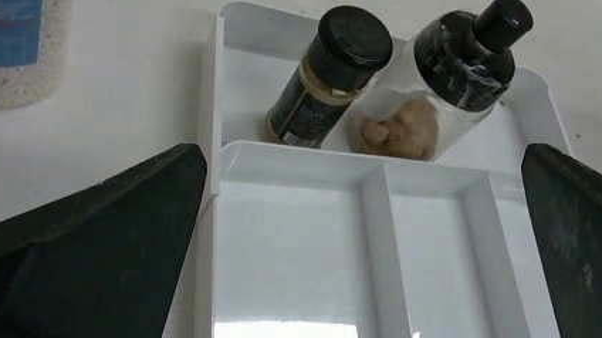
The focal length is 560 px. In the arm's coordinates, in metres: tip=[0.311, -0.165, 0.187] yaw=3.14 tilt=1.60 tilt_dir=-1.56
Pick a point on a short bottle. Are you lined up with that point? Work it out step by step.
Short bottle: at (443, 84)
Spot straight below the gripper: (217, 319)
Error right in the picture: about 0.085 m
Error up in the picture: about 0.122 m
Picture right, in the arm's axes = (cos(yaw), sin(yaw)) = (cos(3.14), sin(3.14)) = (-1.000, 0.002)
Picture up, in the arm's axes = (-sin(yaw), cos(yaw)) = (-0.002, -1.000)
Move = error right * picture right + error up * picture up = 0.085 * (-1.000, 0.002) + 0.122 * (-0.002, -1.000) = (-0.085, -0.122) m
Target = tip + move = (0.311, -0.165) + (-0.085, -0.122) = (0.226, -0.287) m
Distance to move = sqrt((-0.085)^2 + (-0.122)^2) = 0.149 m
Lined up (within 0.02 m)? 0.149 >= 0.02, so no
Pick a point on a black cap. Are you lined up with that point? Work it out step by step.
Black cap: at (349, 48)
Spot straight below the gripper: (217, 319)
Error right in the picture: about 0.023 m
Error up in the picture: about 0.111 m
Picture right, in the arm's axes = (cos(yaw), sin(yaw)) = (cos(3.14), sin(3.14)) = (-1.000, 0.002)
Picture up, in the arm's axes = (-sin(yaw), cos(yaw)) = (-0.002, -1.000)
Move = error right * picture right + error up * picture up = 0.023 * (-1.000, 0.002) + 0.111 * (-0.002, -1.000) = (-0.023, -0.111) m
Target = tip + move = (0.311, -0.165) + (-0.023, -0.111) = (0.288, -0.276) m
Distance to move = sqrt((-0.023)^2 + (-0.111)^2) = 0.113 m
Lined up (within 0.02 m)? 0.113 >= 0.02, so no
